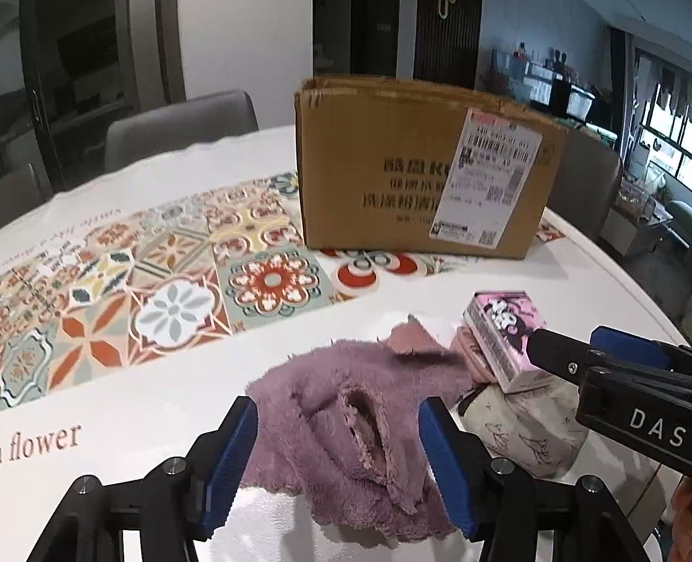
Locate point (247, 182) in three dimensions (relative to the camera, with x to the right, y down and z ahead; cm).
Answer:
(-14.1, -14.5, 44.7)

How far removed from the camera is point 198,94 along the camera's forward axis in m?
1.170

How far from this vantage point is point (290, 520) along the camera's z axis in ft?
0.441

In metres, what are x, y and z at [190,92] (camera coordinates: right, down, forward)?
(-0.663, -0.851, 1.152)

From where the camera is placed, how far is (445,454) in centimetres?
8.2

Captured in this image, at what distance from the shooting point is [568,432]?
0.487ft

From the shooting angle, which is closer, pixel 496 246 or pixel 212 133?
pixel 496 246

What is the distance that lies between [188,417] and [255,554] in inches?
3.78

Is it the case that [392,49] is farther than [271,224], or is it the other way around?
[392,49]

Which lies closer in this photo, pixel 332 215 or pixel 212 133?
pixel 332 215

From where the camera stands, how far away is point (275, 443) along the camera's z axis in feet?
0.515

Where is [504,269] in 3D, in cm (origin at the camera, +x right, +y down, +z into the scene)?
(16.0, -1.5, 30.5)

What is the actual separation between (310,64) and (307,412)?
5.169 feet

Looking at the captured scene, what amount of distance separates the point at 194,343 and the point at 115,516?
7.12 inches

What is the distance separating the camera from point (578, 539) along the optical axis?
4.1cm

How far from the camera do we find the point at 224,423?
0.090 m

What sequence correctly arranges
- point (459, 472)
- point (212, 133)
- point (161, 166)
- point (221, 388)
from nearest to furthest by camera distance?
point (459, 472), point (221, 388), point (161, 166), point (212, 133)

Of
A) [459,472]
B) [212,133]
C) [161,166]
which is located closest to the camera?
[459,472]

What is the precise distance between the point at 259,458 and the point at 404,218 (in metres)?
0.224

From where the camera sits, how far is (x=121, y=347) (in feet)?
0.709

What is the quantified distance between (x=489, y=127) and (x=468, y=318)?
153mm

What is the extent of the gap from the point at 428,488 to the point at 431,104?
0.252 m

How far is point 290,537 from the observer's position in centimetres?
12.7
